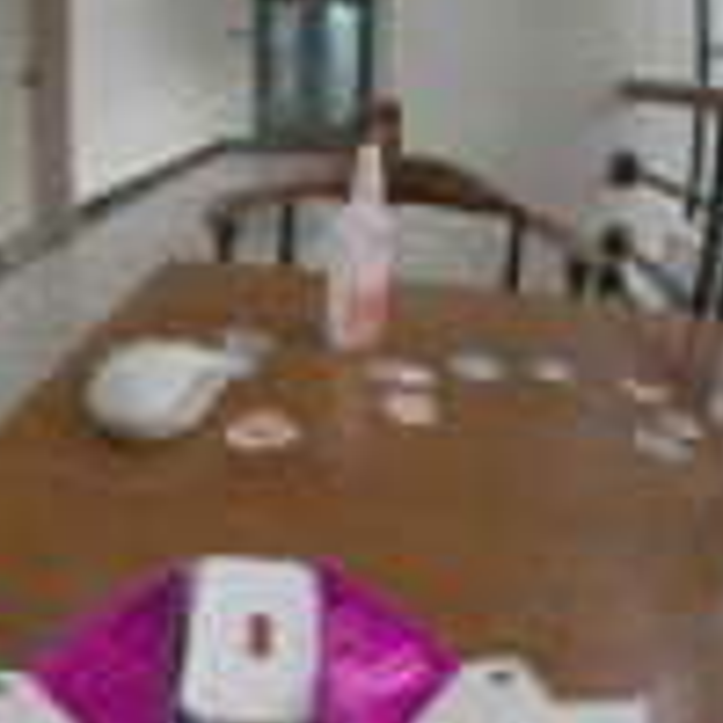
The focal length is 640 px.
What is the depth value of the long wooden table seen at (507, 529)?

0.314m

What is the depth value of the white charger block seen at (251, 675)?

0.122m

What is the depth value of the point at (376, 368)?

0.468m

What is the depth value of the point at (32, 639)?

0.210m

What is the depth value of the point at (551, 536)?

0.310m

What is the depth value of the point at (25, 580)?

0.238m

